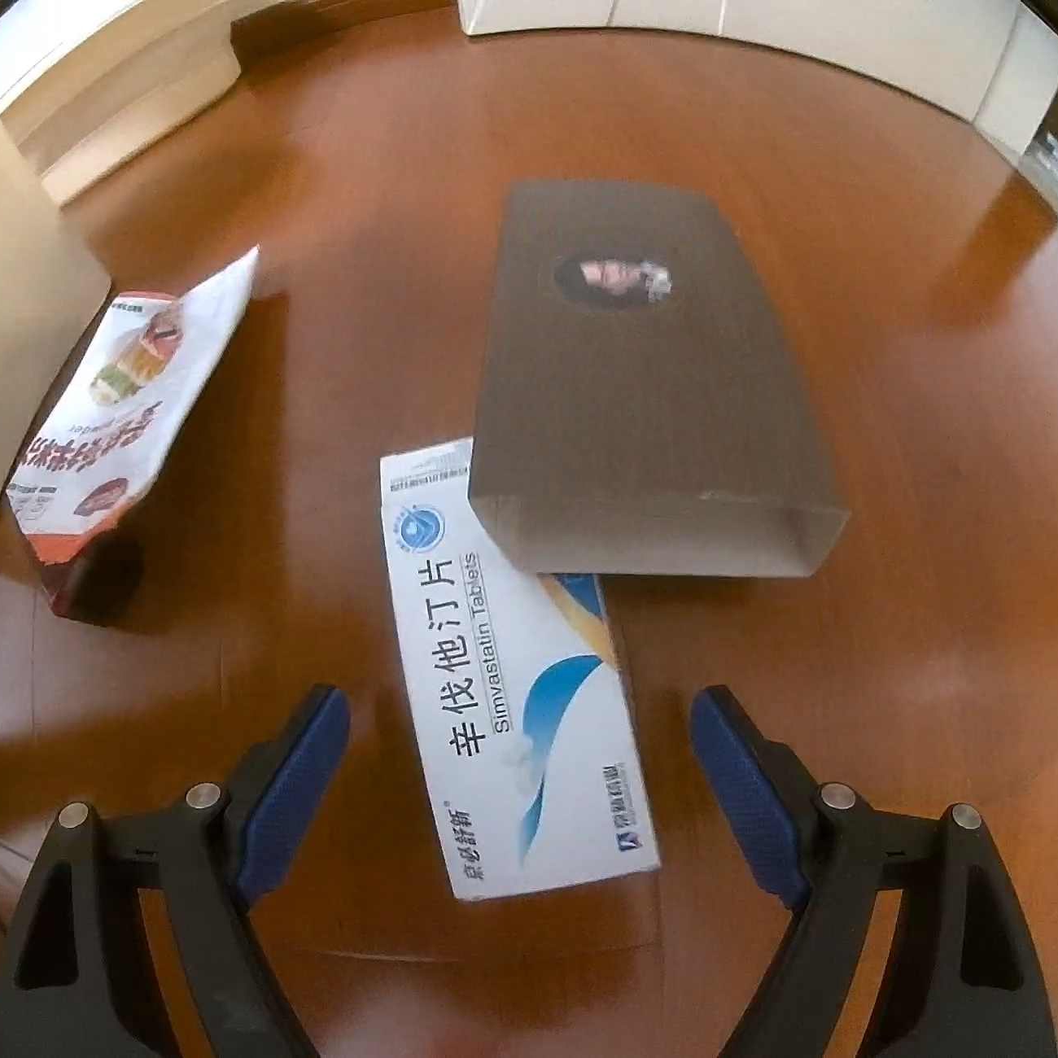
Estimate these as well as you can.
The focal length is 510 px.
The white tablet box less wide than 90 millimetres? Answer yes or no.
Yes

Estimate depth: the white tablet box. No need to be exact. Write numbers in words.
One hundred sixteen millimetres

